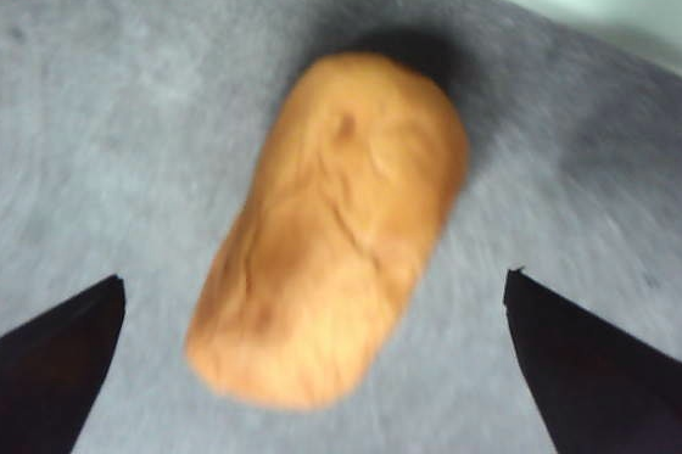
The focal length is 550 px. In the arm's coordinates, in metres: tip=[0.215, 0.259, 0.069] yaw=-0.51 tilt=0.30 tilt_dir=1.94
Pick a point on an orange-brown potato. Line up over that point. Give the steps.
Orange-brown potato: at (331, 225)
Where the gripper would land: (318, 291)
Gap right in the picture ≈ 0.003 m
Gap up in the picture ≈ 0.017 m
Picture right, in the arm's axes = (cos(yaw), sin(yaw)) = (cos(-0.51), sin(-0.51)) = (0.873, -0.488)
Picture up, in the arm's axes = (-sin(yaw), cos(yaw)) = (0.488, 0.873)
Move = gap right × picture right + gap up × picture up = 0.003 × (0.873, -0.488) + 0.017 × (0.488, 0.873) = (0.011, 0.013) m
Target = tip + move = (0.215, 0.259) + (0.011, 0.013) = (0.226, 0.272) m
Distance to move = √(0.011² + 0.013²) = 0.017 m
Lined up before moving (within 0.02 m)? 0.017 < 0.02, so yes
